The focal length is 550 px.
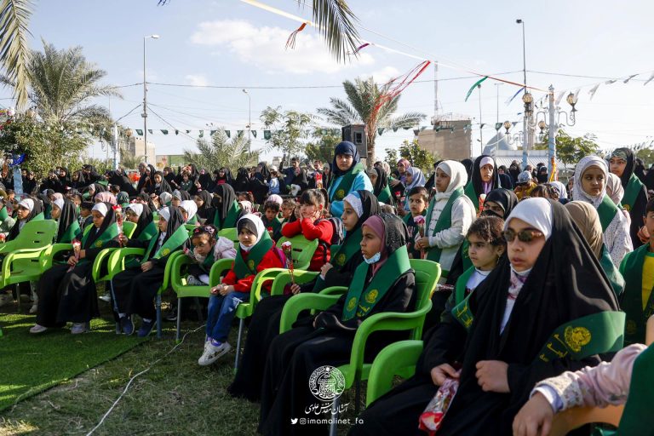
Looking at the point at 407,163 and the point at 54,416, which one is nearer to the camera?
the point at 54,416

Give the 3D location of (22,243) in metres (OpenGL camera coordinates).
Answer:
(-3.93, -0.32, -7.07)

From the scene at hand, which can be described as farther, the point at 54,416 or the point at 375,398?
the point at 54,416

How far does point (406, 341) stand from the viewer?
284 cm

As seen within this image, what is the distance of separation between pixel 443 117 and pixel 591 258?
41.3 metres

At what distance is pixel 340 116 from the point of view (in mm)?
21844

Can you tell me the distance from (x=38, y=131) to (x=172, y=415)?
13.7 metres

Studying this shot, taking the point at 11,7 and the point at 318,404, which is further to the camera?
the point at 11,7

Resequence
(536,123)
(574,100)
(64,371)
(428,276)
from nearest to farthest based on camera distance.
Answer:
(428,276) → (64,371) → (574,100) → (536,123)

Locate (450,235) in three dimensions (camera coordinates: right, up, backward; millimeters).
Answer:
(983, -139, -4371)

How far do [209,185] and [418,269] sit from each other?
41.7ft

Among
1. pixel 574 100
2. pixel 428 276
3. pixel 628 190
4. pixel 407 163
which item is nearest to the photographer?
pixel 428 276

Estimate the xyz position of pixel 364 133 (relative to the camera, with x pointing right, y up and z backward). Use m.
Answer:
(0.78, 1.74, -11.24)

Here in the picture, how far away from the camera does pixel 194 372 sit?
4469 mm

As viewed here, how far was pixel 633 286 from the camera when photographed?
2.96 meters

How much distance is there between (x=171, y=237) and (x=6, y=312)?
8.24ft

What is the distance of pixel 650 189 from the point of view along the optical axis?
833 centimetres

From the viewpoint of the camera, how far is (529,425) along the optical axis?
5.65 ft

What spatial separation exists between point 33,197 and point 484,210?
28.3 ft

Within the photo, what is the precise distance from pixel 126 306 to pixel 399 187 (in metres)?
6.21

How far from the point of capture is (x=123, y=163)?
35500mm

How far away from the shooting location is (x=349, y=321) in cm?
332

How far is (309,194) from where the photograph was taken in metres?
5.29
